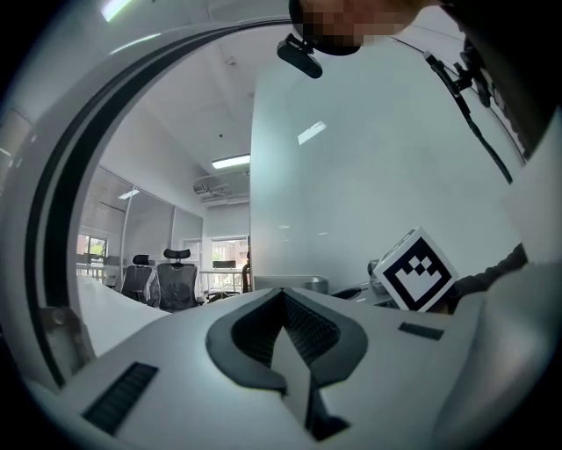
How far into the scene is pixel <211, 154>, counting from the camera?
[1] 14.43 m
[2] 3.07 m
[3] 6.65 m

2

Taking depth into account, what's the distance between pixel <246, 134> and pixel <219, 258>?
[1] 14.57 m
[2] 1.85 m
[3] 7.32 m
[4] 3.68 m

4

Depth order question: does pixel <246, 134> come after pixel <219, 258> going away from the camera?
[1] Yes
[2] No

2

